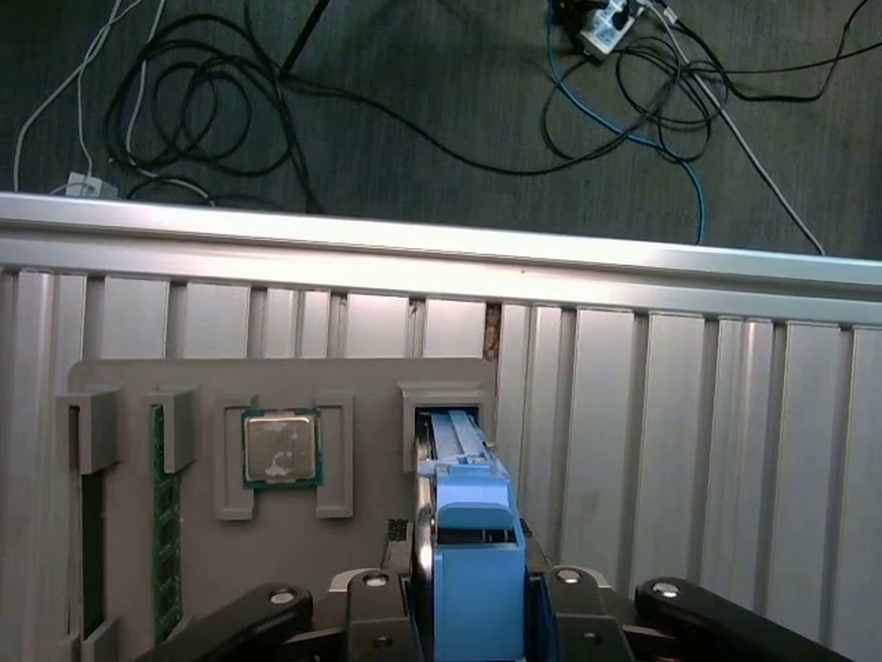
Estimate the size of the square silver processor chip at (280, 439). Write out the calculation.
Real size ~ 3.5 cm
Opposite edges: (280, 411), (280, 484)
Apparent size = 484 - 411 = 73 px
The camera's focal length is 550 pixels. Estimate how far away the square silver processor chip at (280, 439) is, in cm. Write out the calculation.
Distance = focal length * real size / apparent size = 550 * 3.5 / 73 = 26.4 cm
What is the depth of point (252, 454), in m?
0.257
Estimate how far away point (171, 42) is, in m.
1.079
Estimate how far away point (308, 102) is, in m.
1.090
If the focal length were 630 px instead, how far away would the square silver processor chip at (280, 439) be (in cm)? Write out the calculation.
Distance = focal length * real size / apparent size = 630 * 3.5 / 73 = 30.2 cm
